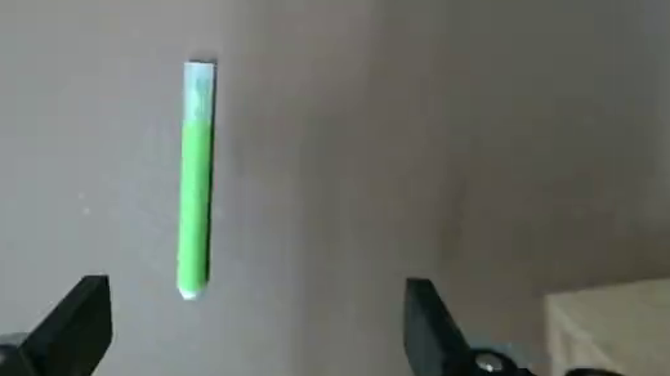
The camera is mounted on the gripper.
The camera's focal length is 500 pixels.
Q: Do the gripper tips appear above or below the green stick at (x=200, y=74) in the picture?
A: below
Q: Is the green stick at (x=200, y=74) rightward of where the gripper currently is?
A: nope
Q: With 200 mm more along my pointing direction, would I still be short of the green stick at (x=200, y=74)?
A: nope
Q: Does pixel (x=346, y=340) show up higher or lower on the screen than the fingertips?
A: lower
